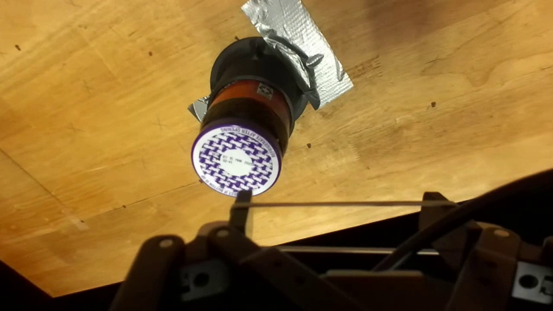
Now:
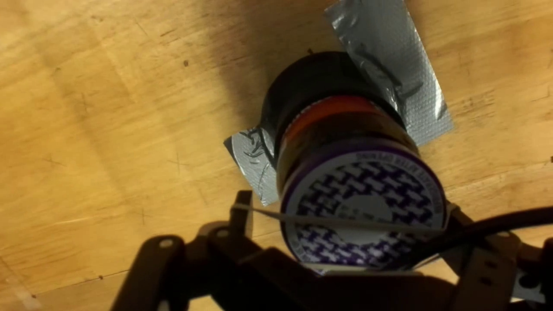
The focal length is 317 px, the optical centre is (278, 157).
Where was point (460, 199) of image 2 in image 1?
[368, 138]
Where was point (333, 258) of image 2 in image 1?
[227, 184]
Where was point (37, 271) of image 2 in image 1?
[80, 204]
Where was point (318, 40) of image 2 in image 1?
[241, 30]
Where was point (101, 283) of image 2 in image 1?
[125, 210]
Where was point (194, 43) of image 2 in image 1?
[153, 38]
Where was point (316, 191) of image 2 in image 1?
[206, 148]
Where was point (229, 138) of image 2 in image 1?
[191, 105]
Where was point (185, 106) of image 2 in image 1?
[156, 84]
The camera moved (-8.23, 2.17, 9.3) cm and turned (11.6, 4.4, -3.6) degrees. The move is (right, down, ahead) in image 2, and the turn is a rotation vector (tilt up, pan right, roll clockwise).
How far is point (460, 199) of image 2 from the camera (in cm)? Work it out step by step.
Match in image 1: (368, 138)
Lens distortion: small
Corrected for the turn = (368, 138) rotated by (-11.6, -4.4, 3.6) degrees = (342, 207)
Disparity in x = 342 − 460 = -118 px
Pixels from centre = 342 − 278 = 64 px
Depth = (focal length × move right − pixels from centre × move ahead) ÷ disparity = (317 × (-8.23) − 64 × 9.3) ÷ (-118) = (-2608.91 − 595.2) ÷ (-118) = -3204.11 ÷ (-118) = 27.2 cm
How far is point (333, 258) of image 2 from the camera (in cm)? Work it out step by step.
Match in image 1: (227, 184)
Lens distortion: small
Corrected for the turn = (227, 184) rotated by (-11.6, -4.4, 3.6) degrees = (195, 247)
Disparity in x = 195 − 333 = -138 px
Pixels from centre = 195 − 278 = -83 px
Depth = (focal length × move right − pixels from centre × move ahead) ÷ disparity = (317 × (-8.23) − (-83) × 9.3) ÷ (-138) = (-2608.91 − (-771.9)) ÷ (-138) = -1837.01 ÷ (-138) = 13.3 cm
